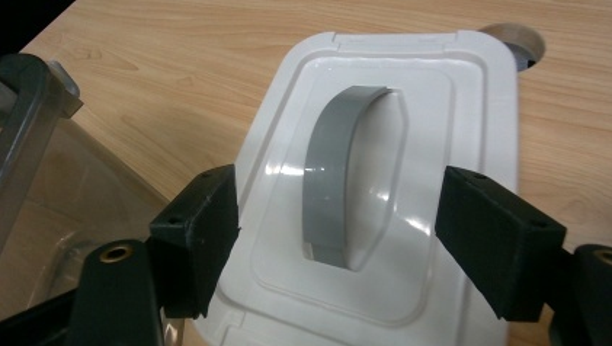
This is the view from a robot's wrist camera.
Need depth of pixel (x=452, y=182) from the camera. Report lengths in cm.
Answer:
The depth is 9.5 cm.
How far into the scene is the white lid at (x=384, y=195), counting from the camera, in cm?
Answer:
18.4 cm or so.
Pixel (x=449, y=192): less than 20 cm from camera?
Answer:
yes
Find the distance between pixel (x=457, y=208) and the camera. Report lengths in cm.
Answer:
Around 9.3 cm.
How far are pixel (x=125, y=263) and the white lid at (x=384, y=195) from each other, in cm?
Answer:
They're about 14.6 cm apart.
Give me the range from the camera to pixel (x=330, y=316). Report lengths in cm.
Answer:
Maybe 16.3 cm.
